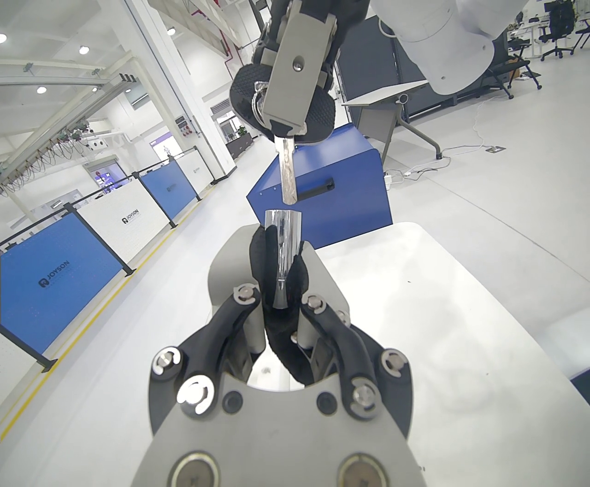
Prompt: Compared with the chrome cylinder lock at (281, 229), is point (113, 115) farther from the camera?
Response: Yes.

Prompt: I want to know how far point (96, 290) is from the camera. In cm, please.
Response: 267.0 centimetres.

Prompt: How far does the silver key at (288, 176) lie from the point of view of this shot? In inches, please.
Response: 4.8 inches.

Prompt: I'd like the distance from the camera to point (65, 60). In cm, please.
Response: 372.1 centimetres.

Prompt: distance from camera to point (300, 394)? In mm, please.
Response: 61 millimetres.

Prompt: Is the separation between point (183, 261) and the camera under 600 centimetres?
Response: Yes.

